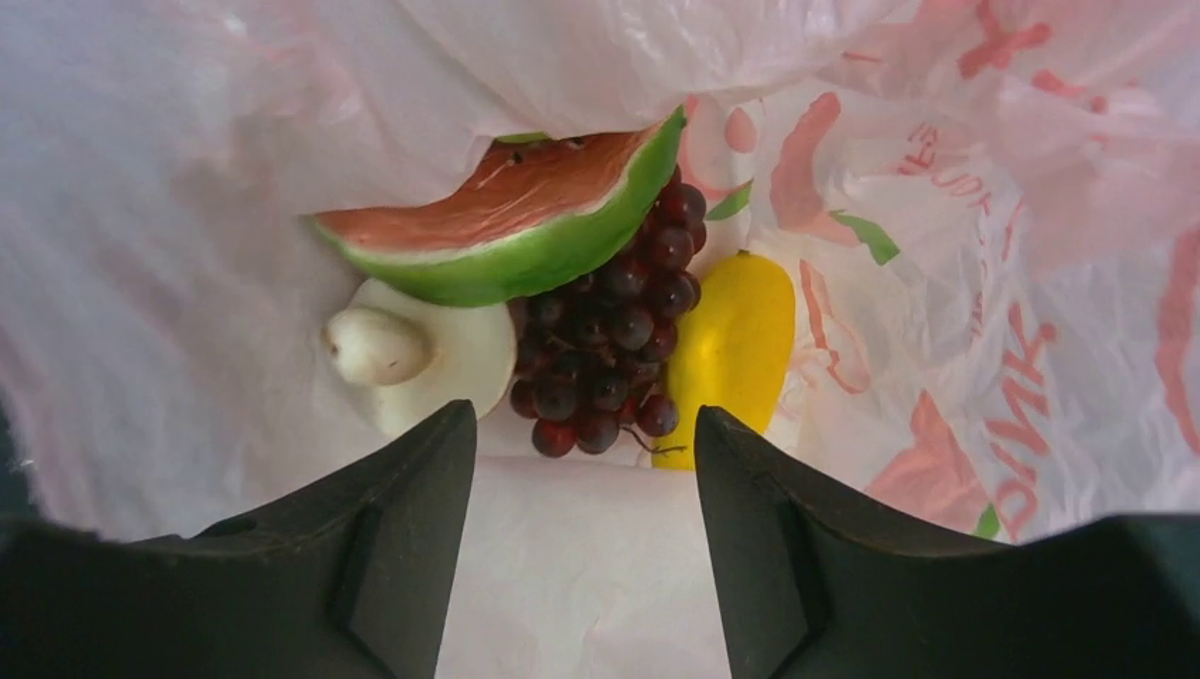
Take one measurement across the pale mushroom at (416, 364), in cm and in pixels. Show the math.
Real size ≈ 7.4 cm
Endpoints: (326, 347), (508, 382)
Size in the image = √((508 − 326)² + (382 − 347)²) = 185 px
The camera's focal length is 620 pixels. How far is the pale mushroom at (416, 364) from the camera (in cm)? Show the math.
Distance from the camera = focal length × real size ÷ size in the image = 620 × 7.4 ÷ 185 = 24.8 cm
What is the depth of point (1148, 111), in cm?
10.3
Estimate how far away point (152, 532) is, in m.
0.126
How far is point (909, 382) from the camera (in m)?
0.231
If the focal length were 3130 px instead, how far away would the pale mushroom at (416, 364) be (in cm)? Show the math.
Distance from the camera = focal length × real size ÷ size in the image = 3130 × 7.4 ÷ 185 = 125.2 cm
